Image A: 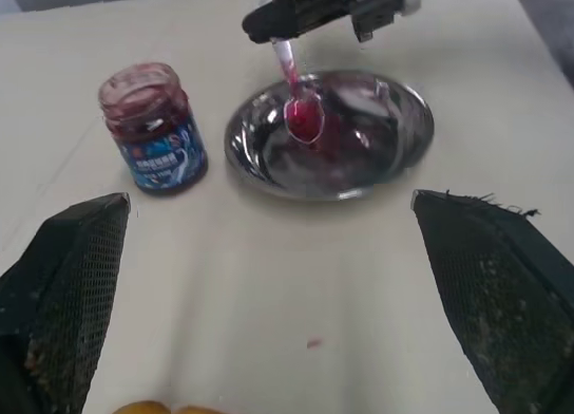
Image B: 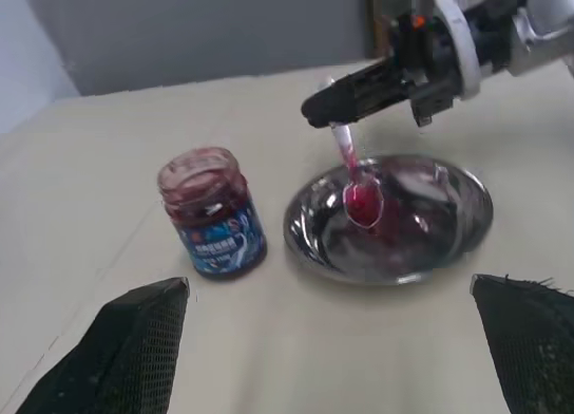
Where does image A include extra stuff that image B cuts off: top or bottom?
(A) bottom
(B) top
(A) bottom

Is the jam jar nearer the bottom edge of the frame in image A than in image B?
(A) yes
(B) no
(B) no

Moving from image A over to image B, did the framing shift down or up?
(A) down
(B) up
(B) up

